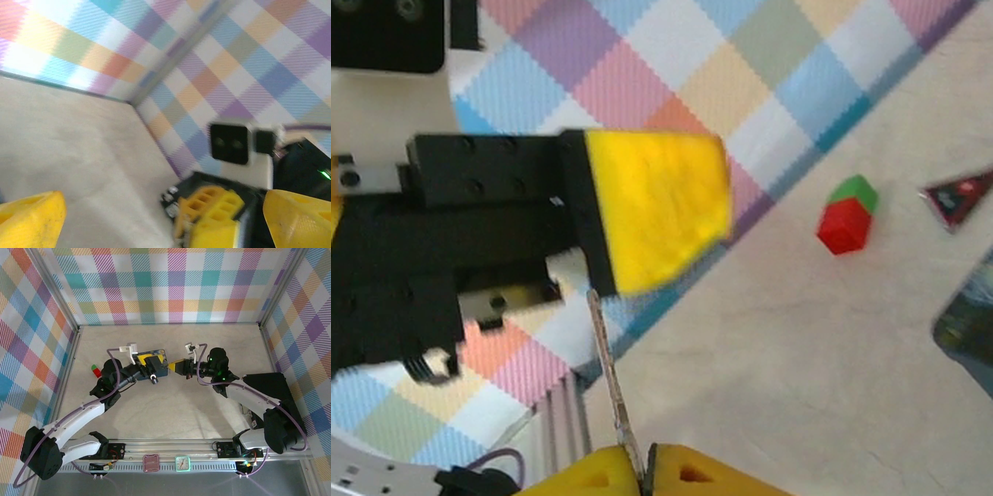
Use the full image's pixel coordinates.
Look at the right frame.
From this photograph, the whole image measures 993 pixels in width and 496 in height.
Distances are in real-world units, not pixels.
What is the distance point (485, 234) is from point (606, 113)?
0.518 meters

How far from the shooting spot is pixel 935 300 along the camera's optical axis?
0.426 meters

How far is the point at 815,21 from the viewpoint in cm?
70.6

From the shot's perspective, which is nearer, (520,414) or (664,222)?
(664,222)

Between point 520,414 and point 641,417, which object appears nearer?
point 641,417

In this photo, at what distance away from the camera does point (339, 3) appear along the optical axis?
0.529ft

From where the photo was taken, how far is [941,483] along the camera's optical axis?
0.333 metres

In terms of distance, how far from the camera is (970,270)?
1.382 ft

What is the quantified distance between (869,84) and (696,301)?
1.181 feet

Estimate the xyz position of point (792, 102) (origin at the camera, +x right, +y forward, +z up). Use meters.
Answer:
(0.162, 0.731, 0.182)

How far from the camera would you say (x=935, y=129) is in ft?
1.850

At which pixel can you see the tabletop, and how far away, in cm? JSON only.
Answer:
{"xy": [806, 351], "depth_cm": 48.4}

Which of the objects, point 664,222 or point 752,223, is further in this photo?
point 752,223

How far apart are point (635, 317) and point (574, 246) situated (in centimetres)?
57.8

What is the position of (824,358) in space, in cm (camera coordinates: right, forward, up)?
(13.0, 46.5, -8.9)

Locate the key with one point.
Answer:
(611, 373)

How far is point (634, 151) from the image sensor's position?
0.581 ft

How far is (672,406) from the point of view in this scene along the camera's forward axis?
0.564m

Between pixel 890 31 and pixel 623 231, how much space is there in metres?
0.676
